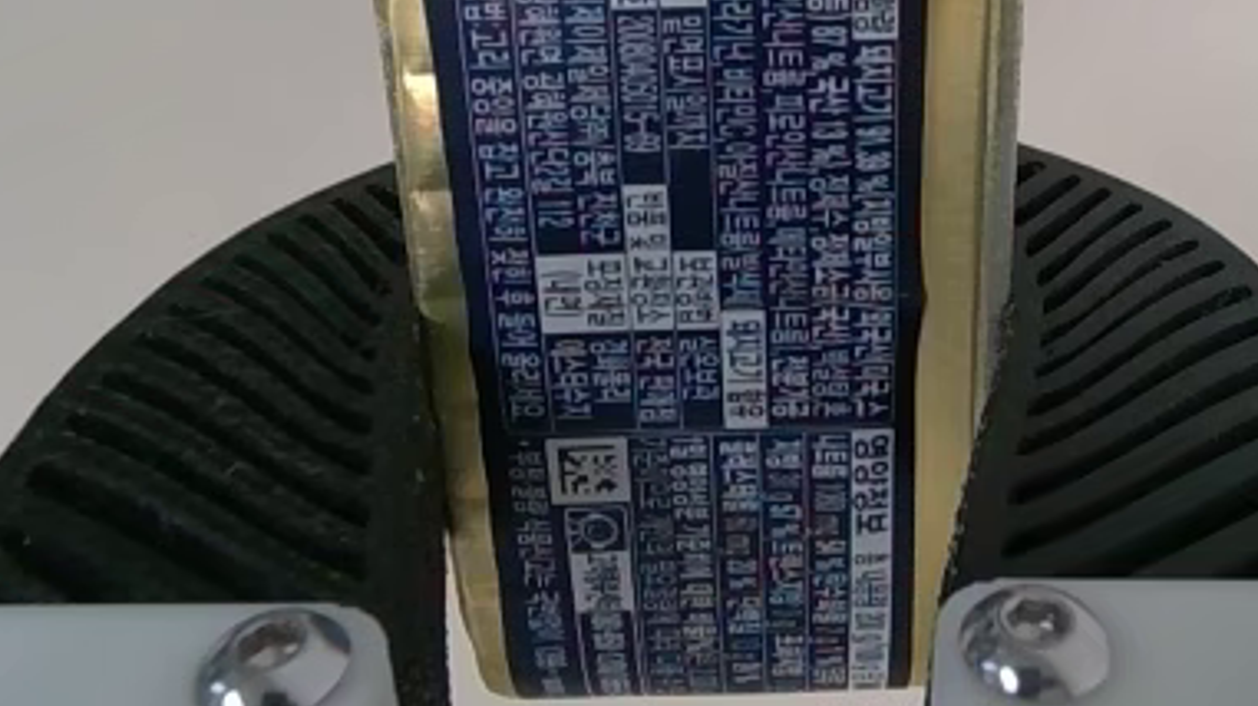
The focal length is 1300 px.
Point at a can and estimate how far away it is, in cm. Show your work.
Pixel: (701, 229)
Opposite edges: (404, 236), (1010, 202)
Apparent size = sqrt((1010 - 404)**2 + (236 - 202)**2) = 607 px
True size ~ 4.5 cm
Depth = focal length * true size / apparent size = 1300 * 4.5 / 607 = 9.6 cm
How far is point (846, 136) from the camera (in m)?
0.094
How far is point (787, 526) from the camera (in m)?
0.105
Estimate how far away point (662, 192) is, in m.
0.095
